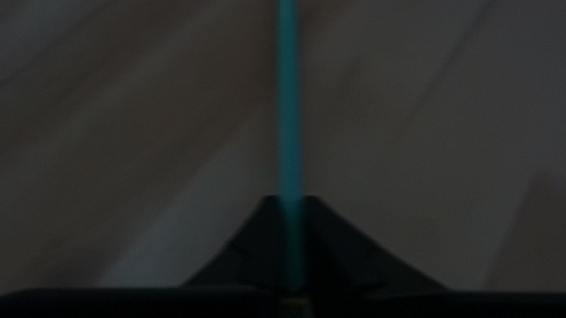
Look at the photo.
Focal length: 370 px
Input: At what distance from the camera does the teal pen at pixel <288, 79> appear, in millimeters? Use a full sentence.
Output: The depth of the teal pen at pixel <288, 79> is 117 mm.
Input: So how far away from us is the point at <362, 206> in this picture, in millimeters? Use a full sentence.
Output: From the viewpoint of this photo, the point at <362, 206> is 109 mm away.
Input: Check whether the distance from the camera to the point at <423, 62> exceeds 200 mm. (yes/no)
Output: No.
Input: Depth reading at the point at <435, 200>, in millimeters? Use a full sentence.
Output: The distance from the camera to the point at <435, 200> is 110 mm.
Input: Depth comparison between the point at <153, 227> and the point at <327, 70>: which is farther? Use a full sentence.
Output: Of the pair the point at <153, 227> and the point at <327, 70>, the one farther out is the point at <327, 70>.
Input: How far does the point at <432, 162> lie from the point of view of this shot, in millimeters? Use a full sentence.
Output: From the viewpoint of this photo, the point at <432, 162> is 115 mm away.
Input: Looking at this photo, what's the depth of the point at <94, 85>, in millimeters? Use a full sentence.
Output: From the look of it, the point at <94, 85> is 118 mm from the camera.
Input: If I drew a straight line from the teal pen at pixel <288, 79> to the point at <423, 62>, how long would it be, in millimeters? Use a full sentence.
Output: The Euclidean distance from the teal pen at pixel <288, 79> to the point at <423, 62> measures 48 mm.
